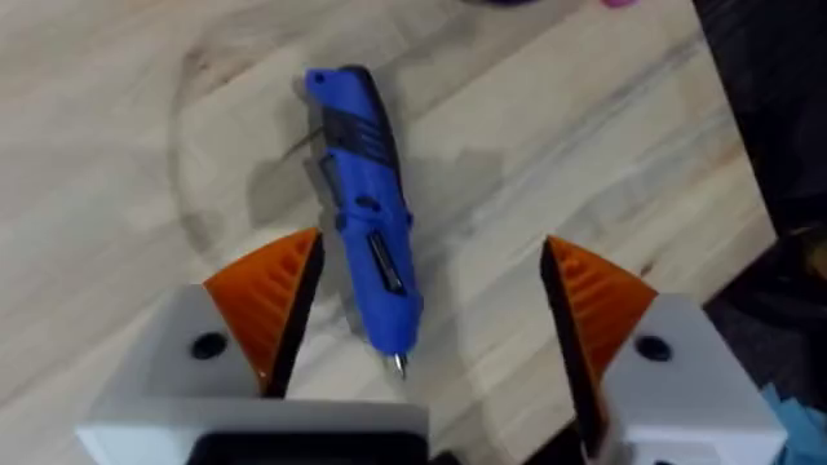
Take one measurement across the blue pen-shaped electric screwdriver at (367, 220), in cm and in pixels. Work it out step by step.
Real span ≈ 5.0 cm
Opposite edges: (337, 227), (408, 211)
Span in the image = √((408 - 337)² + (227 - 211)²) = 73 px
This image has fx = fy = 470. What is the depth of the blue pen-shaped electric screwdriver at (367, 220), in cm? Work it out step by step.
Distance = focal length · real span / span in the image = 470 · 5.0 / 73 = 32.2 cm
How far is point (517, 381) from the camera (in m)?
0.423
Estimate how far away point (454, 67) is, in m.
0.357
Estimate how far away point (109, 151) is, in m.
0.297
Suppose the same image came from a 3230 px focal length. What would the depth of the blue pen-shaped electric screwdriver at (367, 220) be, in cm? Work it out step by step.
Distance = focal length · real span / span in the image = 3230 · 5.0 / 73 = 221.2 cm
